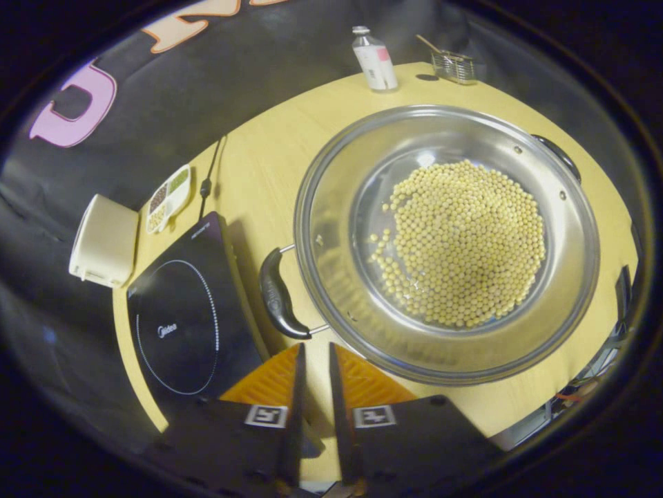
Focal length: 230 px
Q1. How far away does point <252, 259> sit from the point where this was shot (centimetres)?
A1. 27.9 cm

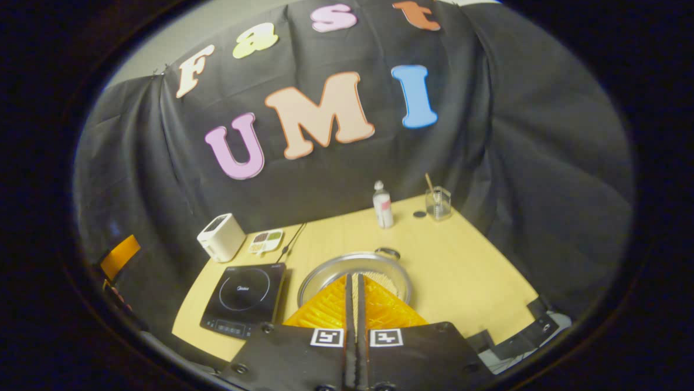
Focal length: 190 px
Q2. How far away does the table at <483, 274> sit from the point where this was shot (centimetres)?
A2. 35.4 cm

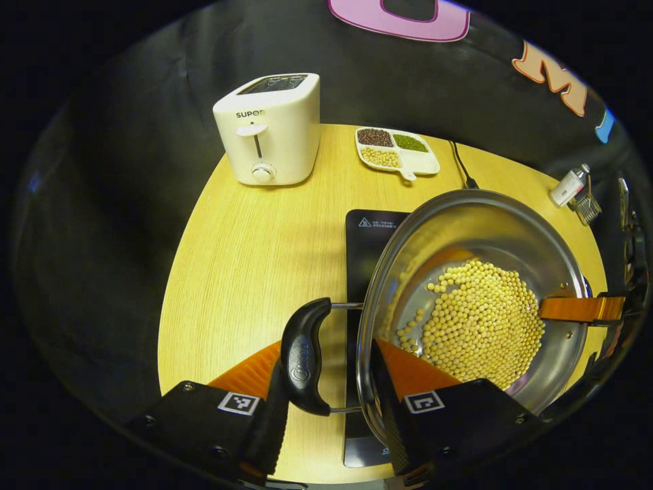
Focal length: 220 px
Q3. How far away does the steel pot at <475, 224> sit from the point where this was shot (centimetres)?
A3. 18.2 cm

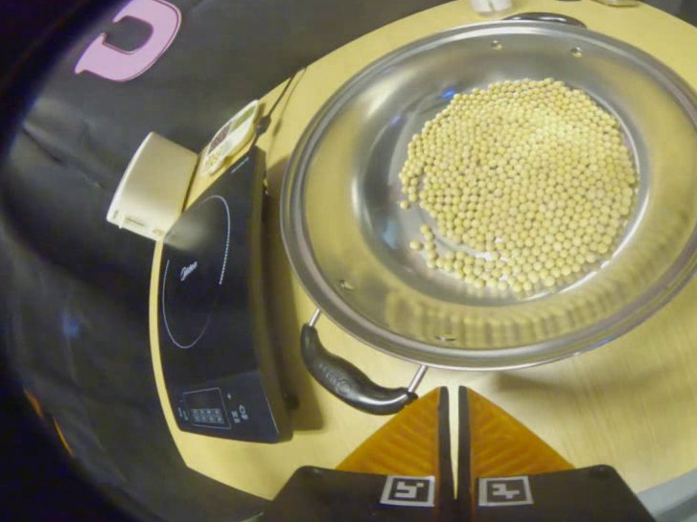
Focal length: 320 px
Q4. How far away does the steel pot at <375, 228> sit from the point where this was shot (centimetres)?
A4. 24.5 cm

